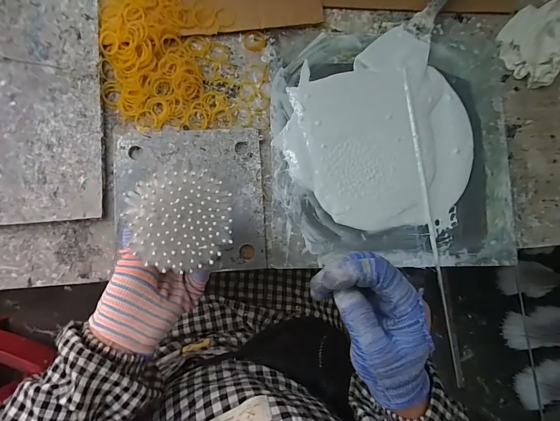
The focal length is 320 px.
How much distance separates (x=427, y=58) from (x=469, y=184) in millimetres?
189

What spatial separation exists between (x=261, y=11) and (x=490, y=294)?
3.553 feet

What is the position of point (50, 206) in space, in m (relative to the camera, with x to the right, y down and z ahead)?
(-0.290, -0.004, 0.405)

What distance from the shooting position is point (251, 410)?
0.28m

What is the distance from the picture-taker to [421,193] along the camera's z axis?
0.45 meters

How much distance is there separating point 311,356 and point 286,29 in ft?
1.54

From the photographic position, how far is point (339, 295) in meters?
0.27

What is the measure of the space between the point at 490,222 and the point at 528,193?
0.08 metres

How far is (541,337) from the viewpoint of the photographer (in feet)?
3.17

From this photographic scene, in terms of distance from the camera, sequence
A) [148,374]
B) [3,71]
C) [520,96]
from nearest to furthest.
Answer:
[148,374], [3,71], [520,96]

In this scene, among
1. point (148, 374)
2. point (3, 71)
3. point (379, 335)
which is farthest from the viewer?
point (3, 71)

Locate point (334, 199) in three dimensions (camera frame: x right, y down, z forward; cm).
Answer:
(7.4, -1.5, 44.0)

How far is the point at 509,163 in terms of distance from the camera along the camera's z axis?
46.9cm

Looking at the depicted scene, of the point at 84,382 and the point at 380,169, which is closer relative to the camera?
the point at 84,382

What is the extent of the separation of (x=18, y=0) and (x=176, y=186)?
402 mm

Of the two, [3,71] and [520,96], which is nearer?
[3,71]

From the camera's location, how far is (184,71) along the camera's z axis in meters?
0.43

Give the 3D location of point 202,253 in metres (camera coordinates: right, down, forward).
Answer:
(-0.064, 0.035, 0.265)

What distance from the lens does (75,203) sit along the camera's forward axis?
406mm

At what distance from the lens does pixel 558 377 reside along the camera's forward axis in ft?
3.09

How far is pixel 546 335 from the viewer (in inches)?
37.49

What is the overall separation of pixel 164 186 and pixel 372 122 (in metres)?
0.31
